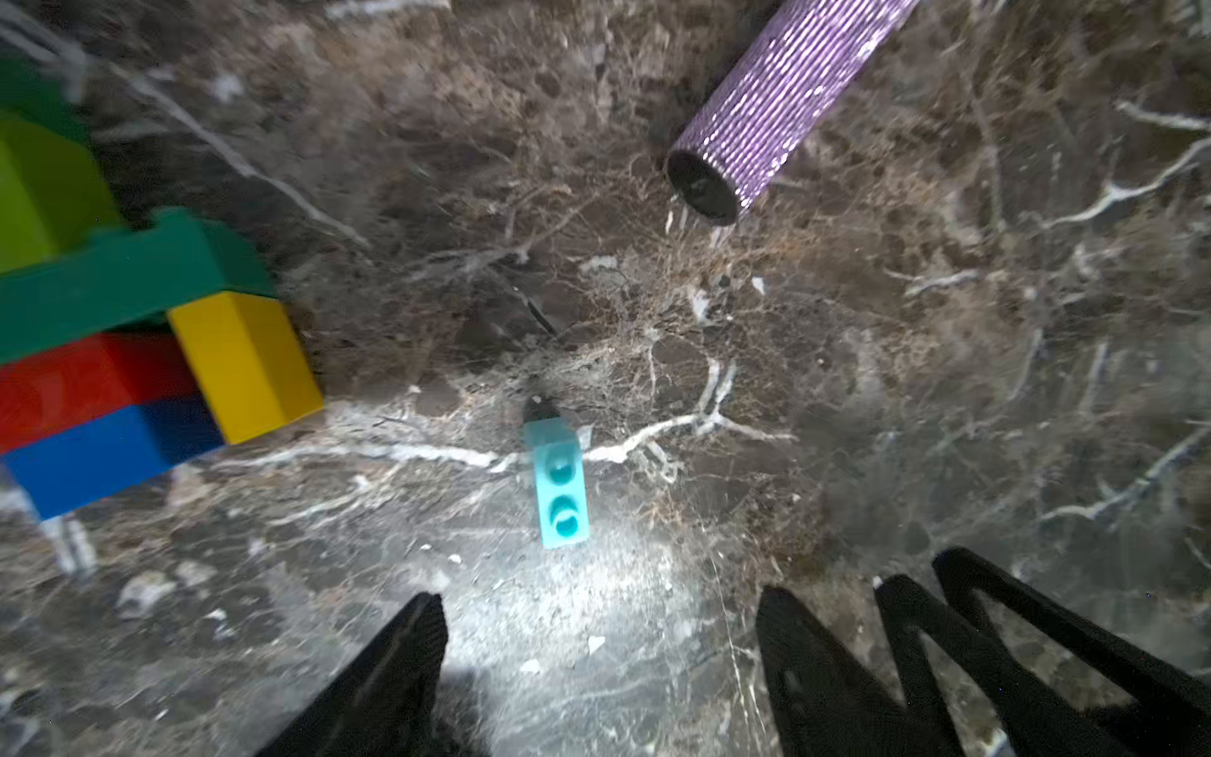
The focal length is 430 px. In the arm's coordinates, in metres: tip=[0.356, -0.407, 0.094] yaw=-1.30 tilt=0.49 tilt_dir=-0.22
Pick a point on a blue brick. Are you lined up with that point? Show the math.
Blue brick: at (123, 448)
Going straight down, the gripper lands at: (563, 530)
Offset right in the picture ≈ -0.118 m
Offset up in the picture ≈ 0.030 m
Picture right, in the arm's axes = (cos(yaw), sin(yaw)) = (cos(-1.30), sin(-1.30)) = (0.267, -0.964)
Picture up, in the arm's axes = (-sin(yaw), cos(yaw)) = (0.964, 0.267)
Move = offset right · picture right + offset up · picture up = -0.118 · (0.267, -0.964) + 0.030 · (0.964, 0.267) = (-0.003, 0.122) m
Goal = tip + move = (0.356, -0.407) + (-0.003, 0.122) = (0.353, -0.285) m
Distance to move = √((-0.003)² + 0.122²) = 0.122 m
Lined up (within 0.02 m)? 0.122 ≥ 0.02, so no
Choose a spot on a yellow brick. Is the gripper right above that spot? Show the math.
Yellow brick: at (233, 329)
Going straight down, the gripper lands at: (563, 530)
Offset right in the picture ≈ -0.092 m
Offset up in the picture ≈ 0.060 m
Picture right, in the arm's axes = (cos(yaw), sin(yaw)) = (cos(-1.30), sin(-1.30)) = (0.267, -0.964)
Picture up, in the arm's axes = (-sin(yaw), cos(yaw)) = (0.964, 0.267)
Move = offset right · picture right + offset up · picture up = -0.092 · (0.267, -0.964) + 0.060 · (0.964, 0.267) = (0.033, 0.105) m
Goal = tip + move = (0.356, -0.407) + (0.033, 0.105) = (0.389, -0.302) m
Distance to move = √(0.033² + 0.105²) = 0.110 m
Lined up (within 0.02 m)? 0.110 ≥ 0.02, so no
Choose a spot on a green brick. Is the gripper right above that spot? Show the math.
Green brick: at (136, 274)
Going straight down, the gripper lands at: (563, 530)
Offset right in the picture ≈ -0.114 m
Offset up in the picture ≈ 0.073 m
Picture right, in the arm's axes = (cos(yaw), sin(yaw)) = (cos(-1.30), sin(-1.30)) = (0.267, -0.964)
Picture up, in the arm's axes = (-sin(yaw), cos(yaw)) = (0.964, 0.267)
Move = offset right · picture right + offset up · picture up = -0.114 · (0.267, -0.964) + 0.073 · (0.964, 0.267) = (0.040, 0.129) m
Goal = tip + move = (0.356, -0.407) + (0.040, 0.129) = (0.396, -0.278) m
Distance to move = √(0.040² + 0.129²) = 0.135 m
Lined up (within 0.02 m)? 0.135 ≥ 0.02, so no
